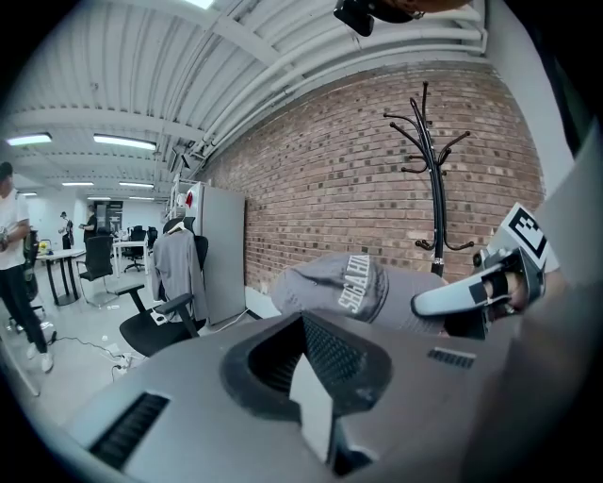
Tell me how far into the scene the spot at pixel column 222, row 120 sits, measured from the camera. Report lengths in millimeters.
1357 mm
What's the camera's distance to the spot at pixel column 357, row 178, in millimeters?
906 mm
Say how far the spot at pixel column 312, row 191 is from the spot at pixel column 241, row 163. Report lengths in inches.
51.2 in
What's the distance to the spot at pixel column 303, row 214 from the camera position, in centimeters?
118.3 cm
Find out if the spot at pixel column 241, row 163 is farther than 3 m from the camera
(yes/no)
no
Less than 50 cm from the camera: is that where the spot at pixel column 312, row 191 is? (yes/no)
no
